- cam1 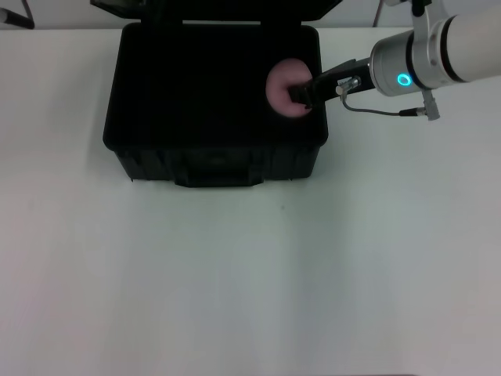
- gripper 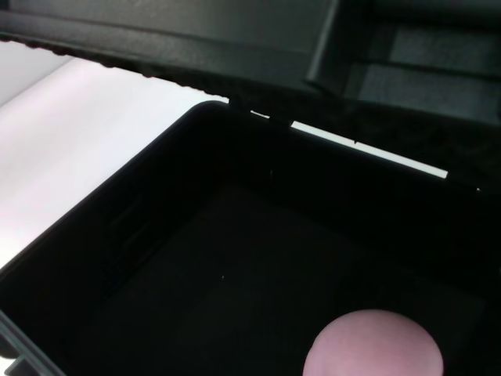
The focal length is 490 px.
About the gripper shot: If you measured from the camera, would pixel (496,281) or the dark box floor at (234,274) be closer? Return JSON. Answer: {"result": "pixel (496,281)"}
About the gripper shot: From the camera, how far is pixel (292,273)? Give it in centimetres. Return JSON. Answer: {"result_cm": 34.0}
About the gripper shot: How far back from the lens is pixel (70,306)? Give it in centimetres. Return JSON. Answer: {"result_cm": 32.3}
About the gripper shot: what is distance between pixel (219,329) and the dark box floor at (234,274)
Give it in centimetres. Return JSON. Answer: {"result_cm": 4.0}
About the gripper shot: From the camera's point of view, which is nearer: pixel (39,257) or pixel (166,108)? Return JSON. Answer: {"result": "pixel (39,257)"}
